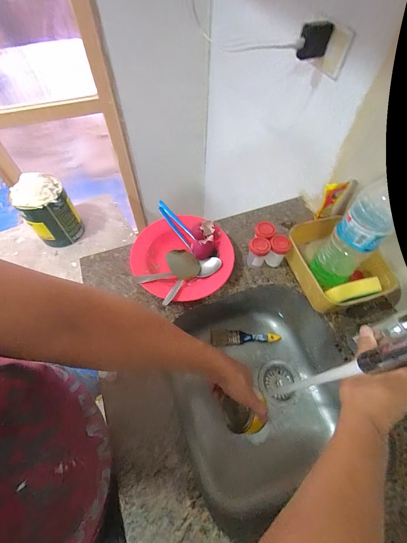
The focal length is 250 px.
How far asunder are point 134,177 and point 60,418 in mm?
1244

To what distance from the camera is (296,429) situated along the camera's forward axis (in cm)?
57.6

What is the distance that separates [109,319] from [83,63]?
113.2 centimetres

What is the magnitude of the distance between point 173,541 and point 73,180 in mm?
2011

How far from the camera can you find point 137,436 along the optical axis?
399 millimetres

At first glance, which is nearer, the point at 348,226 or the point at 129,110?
the point at 348,226

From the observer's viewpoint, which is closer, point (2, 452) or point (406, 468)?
point (2, 452)

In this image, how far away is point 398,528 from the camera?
34.6 centimetres

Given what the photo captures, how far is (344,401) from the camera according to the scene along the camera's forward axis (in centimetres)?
31.1

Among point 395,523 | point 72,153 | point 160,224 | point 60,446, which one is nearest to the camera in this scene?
point 60,446

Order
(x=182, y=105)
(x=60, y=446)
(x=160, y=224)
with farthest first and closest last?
(x=182, y=105) → (x=160, y=224) → (x=60, y=446)

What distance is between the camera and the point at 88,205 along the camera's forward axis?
990 mm

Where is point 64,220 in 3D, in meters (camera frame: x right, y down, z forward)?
(-0.467, -0.173, 0.835)

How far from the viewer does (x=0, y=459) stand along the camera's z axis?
0.665ft

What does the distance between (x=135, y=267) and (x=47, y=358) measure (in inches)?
11.72

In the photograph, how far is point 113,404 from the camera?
0.419 meters

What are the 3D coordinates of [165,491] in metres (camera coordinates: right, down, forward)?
(-0.055, 0.320, 0.363)

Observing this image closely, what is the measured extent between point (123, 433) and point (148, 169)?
1203 millimetres

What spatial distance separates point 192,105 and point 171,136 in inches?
6.92

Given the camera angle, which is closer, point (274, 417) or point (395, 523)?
point (395, 523)

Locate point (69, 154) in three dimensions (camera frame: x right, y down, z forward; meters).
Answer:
(-0.951, -0.831, 1.766)

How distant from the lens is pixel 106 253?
0.566 m

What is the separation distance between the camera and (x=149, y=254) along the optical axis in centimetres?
55.1
